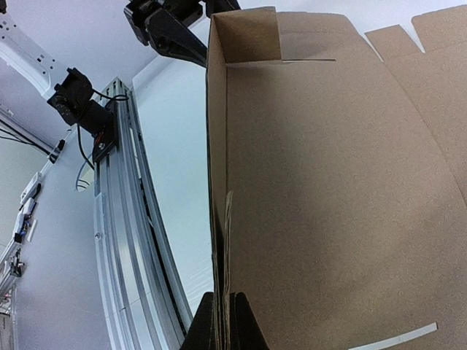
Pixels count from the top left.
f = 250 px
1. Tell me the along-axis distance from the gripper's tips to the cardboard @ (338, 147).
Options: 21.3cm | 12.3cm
12.3cm
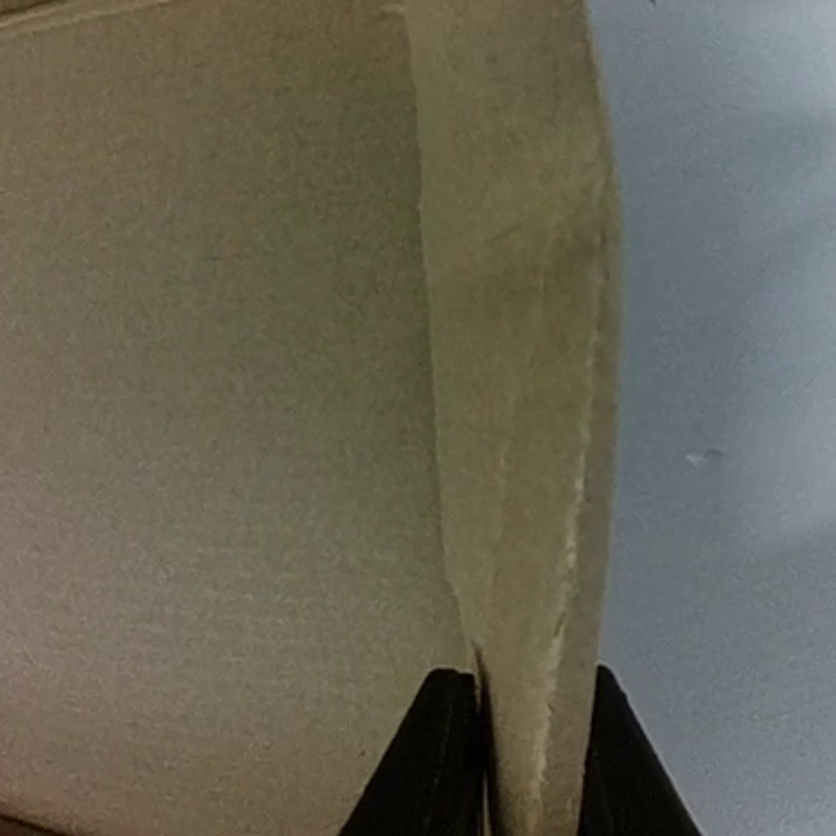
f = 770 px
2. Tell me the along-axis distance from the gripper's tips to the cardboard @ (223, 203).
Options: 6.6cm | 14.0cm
6.6cm
